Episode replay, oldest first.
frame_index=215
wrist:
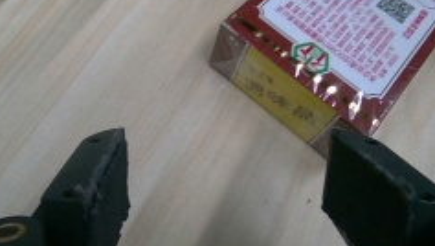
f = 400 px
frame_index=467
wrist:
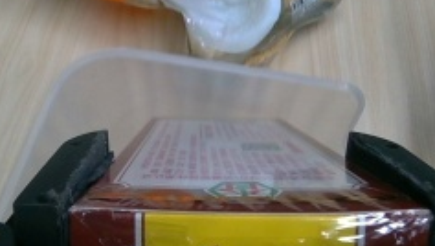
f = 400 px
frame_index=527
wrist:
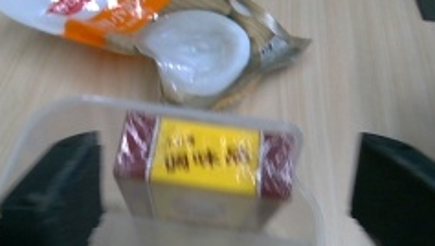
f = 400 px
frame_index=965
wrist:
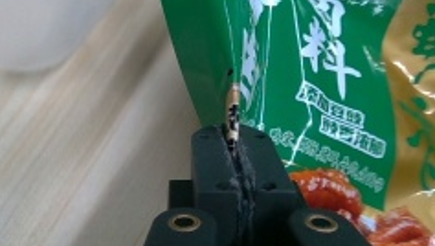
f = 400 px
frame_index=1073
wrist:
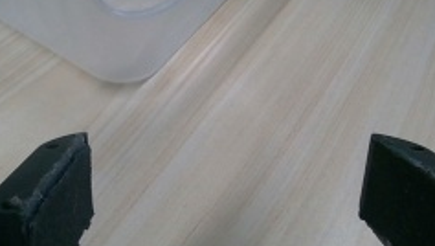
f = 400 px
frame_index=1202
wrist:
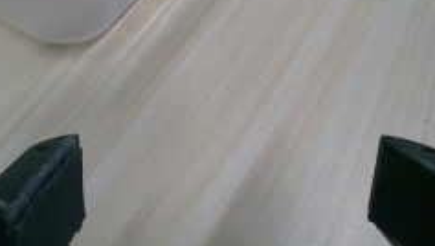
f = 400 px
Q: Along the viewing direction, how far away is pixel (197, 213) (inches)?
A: About 5.5 inches
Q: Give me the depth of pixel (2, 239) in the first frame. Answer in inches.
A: About 2.4 inches
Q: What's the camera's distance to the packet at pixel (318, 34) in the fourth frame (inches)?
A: About 6.3 inches
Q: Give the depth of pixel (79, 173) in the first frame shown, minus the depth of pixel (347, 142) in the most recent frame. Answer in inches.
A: -3.7 inches
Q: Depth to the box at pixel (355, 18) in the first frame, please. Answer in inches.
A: About 5.6 inches
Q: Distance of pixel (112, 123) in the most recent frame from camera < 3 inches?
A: No
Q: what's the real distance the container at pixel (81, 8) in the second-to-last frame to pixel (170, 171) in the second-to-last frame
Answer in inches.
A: About 2.9 inches
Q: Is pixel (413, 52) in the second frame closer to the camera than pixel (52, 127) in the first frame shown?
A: No
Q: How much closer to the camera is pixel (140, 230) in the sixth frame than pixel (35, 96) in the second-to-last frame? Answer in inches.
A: 1.9 inches
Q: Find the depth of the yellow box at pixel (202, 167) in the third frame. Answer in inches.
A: About 5.5 inches
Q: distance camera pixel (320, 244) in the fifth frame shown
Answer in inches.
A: About 6.4 inches
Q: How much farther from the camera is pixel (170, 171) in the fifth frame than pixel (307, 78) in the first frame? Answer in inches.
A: 1.5 inches
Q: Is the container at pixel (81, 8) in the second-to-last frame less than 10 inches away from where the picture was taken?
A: Yes
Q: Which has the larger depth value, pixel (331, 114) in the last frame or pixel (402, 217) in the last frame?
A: Pixel (331, 114) in the last frame
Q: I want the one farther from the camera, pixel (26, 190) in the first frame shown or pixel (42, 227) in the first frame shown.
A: Pixel (26, 190) in the first frame shown
